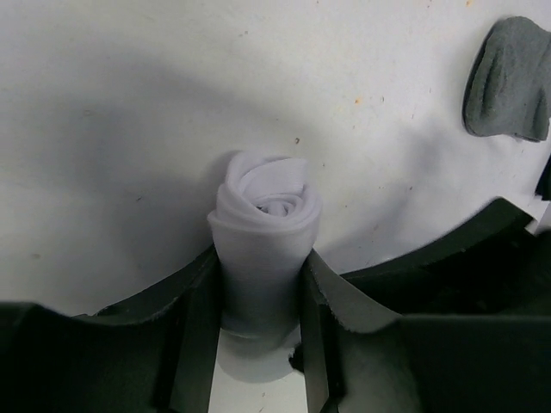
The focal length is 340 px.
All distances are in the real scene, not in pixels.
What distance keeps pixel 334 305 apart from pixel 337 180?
4.51 inches

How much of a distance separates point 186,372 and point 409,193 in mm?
207

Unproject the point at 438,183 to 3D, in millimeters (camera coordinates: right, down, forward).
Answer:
(131, -20, 267)

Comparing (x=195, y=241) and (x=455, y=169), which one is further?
(x=455, y=169)

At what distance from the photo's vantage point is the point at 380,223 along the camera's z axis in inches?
9.13

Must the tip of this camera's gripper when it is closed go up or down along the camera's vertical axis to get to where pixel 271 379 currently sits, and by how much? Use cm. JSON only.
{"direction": "down", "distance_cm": 5.6}

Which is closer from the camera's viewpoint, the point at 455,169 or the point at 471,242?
the point at 471,242

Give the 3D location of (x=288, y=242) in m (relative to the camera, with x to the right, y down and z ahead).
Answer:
(0.005, 0.011, 0.109)

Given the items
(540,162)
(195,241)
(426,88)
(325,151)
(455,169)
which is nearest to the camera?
(195,241)

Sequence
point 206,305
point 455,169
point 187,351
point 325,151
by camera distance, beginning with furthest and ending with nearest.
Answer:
point 455,169
point 325,151
point 206,305
point 187,351

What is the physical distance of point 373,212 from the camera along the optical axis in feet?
0.727

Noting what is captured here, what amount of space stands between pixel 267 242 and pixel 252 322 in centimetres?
3.7

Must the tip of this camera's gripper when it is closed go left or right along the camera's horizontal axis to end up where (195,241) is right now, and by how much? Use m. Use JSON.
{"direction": "left", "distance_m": 0.027}

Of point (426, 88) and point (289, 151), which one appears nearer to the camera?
point (289, 151)

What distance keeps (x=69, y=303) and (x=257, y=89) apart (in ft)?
0.346

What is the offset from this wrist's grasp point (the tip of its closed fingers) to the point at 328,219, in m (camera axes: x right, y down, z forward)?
(0.037, -0.011, 0.045)

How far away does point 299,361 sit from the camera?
141 mm

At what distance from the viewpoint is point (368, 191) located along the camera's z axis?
20.9 centimetres

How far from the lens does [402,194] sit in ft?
0.777

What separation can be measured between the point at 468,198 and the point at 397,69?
0.629 ft

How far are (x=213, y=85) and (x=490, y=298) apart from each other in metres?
0.160

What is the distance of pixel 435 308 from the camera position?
0.554 feet

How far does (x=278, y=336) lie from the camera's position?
0.431ft

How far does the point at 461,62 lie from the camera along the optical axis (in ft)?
0.731

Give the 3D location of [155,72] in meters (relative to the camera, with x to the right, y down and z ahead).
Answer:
(-0.038, -0.044, 0.108)

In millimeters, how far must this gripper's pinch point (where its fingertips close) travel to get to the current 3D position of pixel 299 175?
36

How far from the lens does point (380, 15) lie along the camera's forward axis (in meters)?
0.161
